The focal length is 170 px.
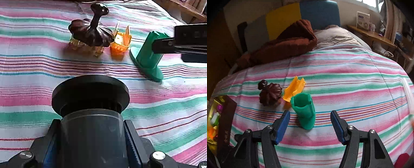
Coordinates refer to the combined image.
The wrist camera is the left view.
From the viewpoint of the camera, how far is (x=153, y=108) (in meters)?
0.185

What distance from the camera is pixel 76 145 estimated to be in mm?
86

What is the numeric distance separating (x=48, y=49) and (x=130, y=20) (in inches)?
9.68

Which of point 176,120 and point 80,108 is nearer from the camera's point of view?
point 80,108

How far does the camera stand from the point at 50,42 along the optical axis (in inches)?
8.23

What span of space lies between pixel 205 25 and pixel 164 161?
0.358ft

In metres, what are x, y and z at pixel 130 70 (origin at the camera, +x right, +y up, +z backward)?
(0.038, 0.019, -0.227)

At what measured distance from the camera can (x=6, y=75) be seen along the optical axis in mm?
145

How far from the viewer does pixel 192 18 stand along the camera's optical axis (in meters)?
1.060

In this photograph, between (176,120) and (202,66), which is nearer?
(176,120)

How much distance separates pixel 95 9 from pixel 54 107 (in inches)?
5.39

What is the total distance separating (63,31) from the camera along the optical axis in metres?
0.240

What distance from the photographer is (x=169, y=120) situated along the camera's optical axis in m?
0.179

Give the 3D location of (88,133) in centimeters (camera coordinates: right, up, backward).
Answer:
(-0.8, -2.7, -8.8)

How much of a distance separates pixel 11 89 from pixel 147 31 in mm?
309

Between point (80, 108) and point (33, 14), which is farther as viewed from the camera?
point (33, 14)

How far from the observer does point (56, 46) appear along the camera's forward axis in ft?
0.679
